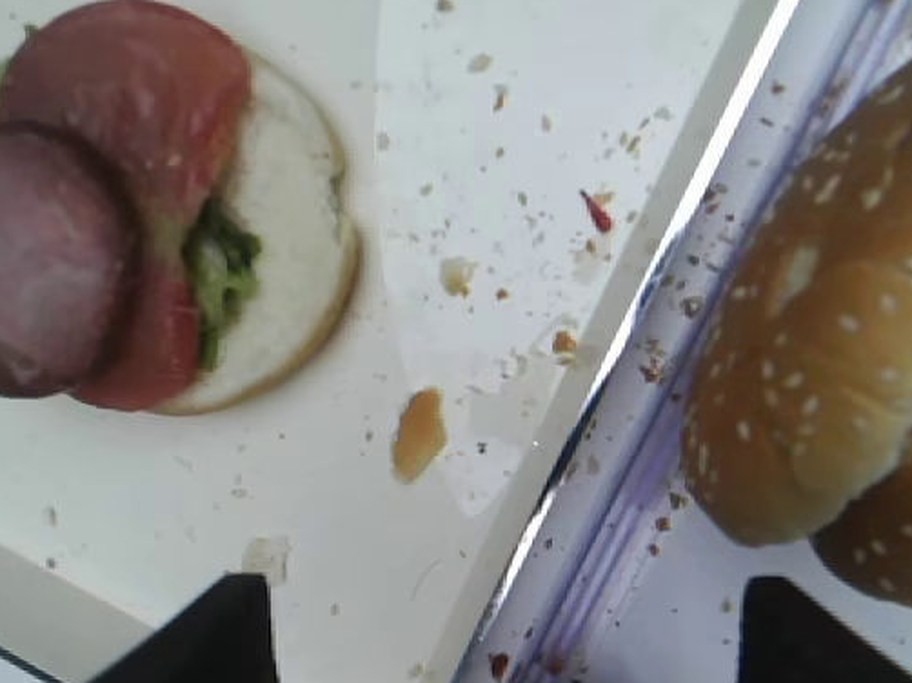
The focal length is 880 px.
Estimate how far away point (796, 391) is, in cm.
11.6
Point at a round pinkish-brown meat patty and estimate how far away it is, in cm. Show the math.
Position in the image: (28, 222)
Edges: (30, 124), (30, 396)
Apparent span = 396 - 124 = 272 px
Real span: about 5.7 cm
Depth = focal length * real span / apparent span = 880 * 5.7 / 272 = 18.4 cm
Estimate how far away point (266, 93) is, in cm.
19.7
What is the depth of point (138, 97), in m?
0.188
